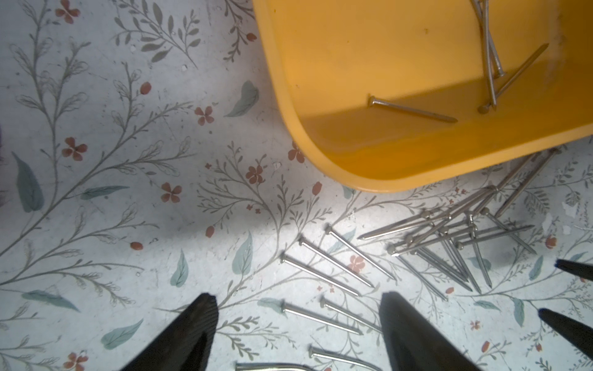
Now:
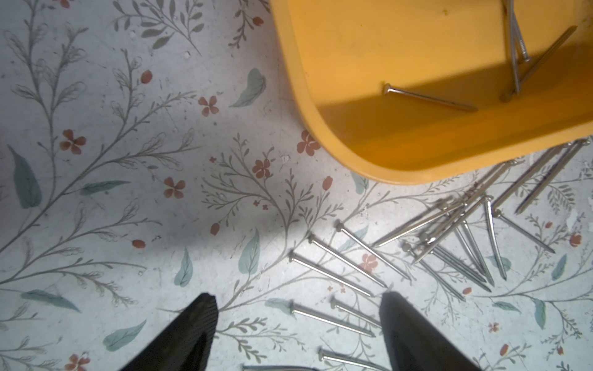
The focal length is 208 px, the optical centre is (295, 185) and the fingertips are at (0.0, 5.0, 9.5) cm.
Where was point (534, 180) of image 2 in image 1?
[512, 186]
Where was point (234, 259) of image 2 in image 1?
[228, 261]
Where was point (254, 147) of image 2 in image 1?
[248, 154]
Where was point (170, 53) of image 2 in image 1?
[168, 66]
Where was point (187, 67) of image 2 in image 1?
[184, 79]
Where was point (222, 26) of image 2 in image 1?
[217, 41]
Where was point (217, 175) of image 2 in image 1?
[212, 181]
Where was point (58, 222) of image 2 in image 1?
[59, 225]
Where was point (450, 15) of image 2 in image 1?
[431, 34]
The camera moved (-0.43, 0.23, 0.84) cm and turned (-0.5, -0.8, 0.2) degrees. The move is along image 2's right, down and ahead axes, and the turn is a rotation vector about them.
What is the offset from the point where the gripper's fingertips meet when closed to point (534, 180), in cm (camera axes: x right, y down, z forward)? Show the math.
Same point in image 1: (512, 186)
Lens distortion: small
Without the rotation = (512, 186) rotated by (0.5, 0.8, -0.2) degrees = (518, 183)
Disparity in x = 518 − 534 = -16 px
Pixels from centre = 518 − 295 = 223 px
Depth = (focal length × move right − pixels from centre × move ahead) / disparity = (208 × (-0.43) − 223 × 0.84) / (-16) = (-89.44 − 187.32) / (-16) = -276.76 / (-16) = 17.3 cm
Right of the camera = (x − centre x) × depth / focal length = (534 − 295) × 17.3 / 208 = 19.9 cm
Down from the camera = (y − centre y) × depth / focal length = (180 − 185) × 17.3 / 208 = -0.4 cm
From the fingertips = (right, down, depth) − fingertips = (19.9, -0.4, 17.3) − (0.0, 5.0, 9.5) = (19.9, -5.4, 7.8) cm
Between the fingers? no
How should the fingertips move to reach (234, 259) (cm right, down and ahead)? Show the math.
Same point in image 1: (228, 261)
Lens distortion: small
Without the rotation = (228, 261) rotated by (0.5, 0.8, -0.2) degrees = (232, 259)
Disparity in x = 232 − 234 = -2 px, too small to triangulate
Estimated depth ≈ 14.5 cm
Right of the camera ≈ -4.3 cm
Down from the camera ≈ 4.9 cm
From the fingertips = (right, down, depth) − fingertips = (-4.3, 4.9, 14.5) − (0.0, 5.0, 9.5) = (-4.3, -0.1, 5.0) cm
Between the fingers? no
